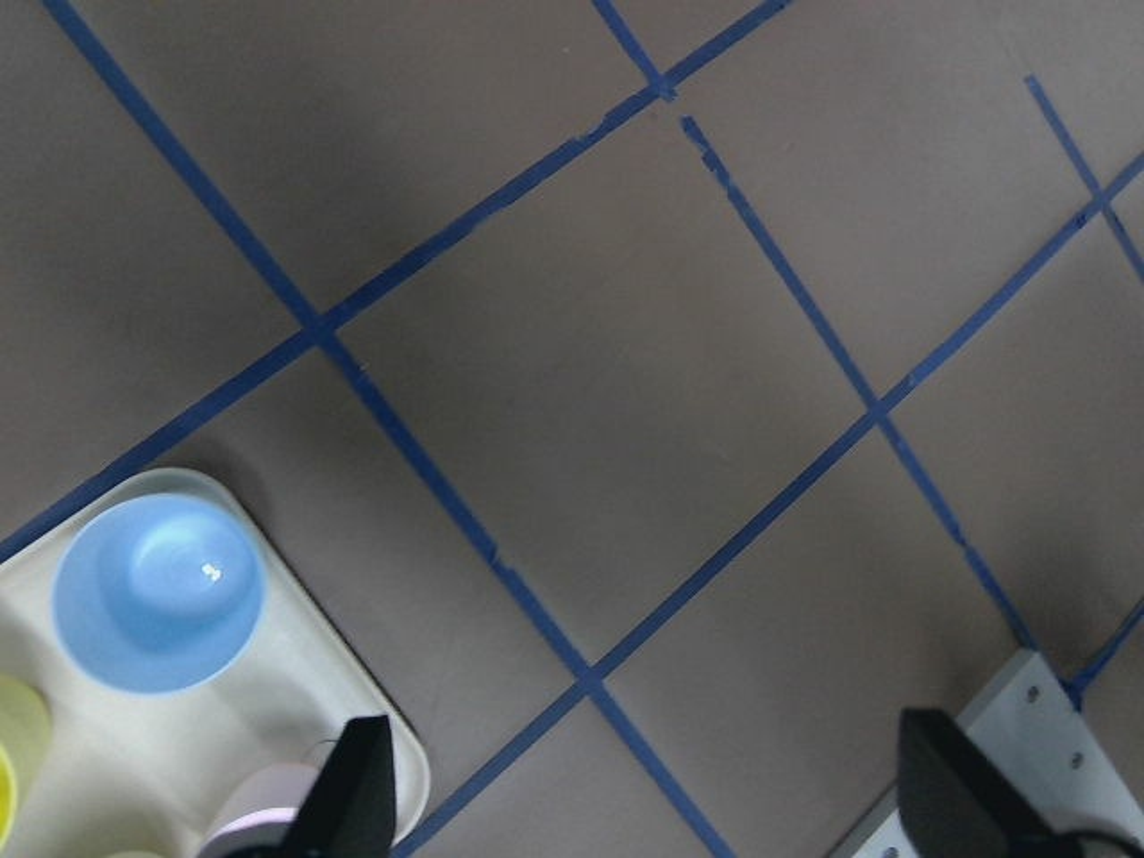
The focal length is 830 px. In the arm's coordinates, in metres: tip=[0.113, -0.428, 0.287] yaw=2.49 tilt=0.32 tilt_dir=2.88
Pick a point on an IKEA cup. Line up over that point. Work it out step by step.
IKEA cup: at (25, 723)
Going straight down, the gripper lands at: (439, 550)
Error right in the picture ≈ -0.178 m
Error up in the picture ≈ -0.059 m
Picture right, in the arm's axes = (cos(yaw), sin(yaw)) = (cos(2.49), sin(2.49)) = (-0.795, 0.606)
Picture up, in the arm's axes = (-sin(yaw), cos(yaw)) = (-0.606, -0.795)
Move = error right × picture right + error up × picture up = -0.178 × (-0.795, 0.606) + (-0.059) × (-0.606, -0.795) = (0.177, -0.061) m
New position = tip + move = (0.113, -0.428) + (0.177, -0.061) = (0.290, -0.489) m
Distance to move = √(0.177² + (-0.061)²) = 0.187 m
Lined up before moving (within 0.02 m)? 0.187 ≥ 0.02, so no
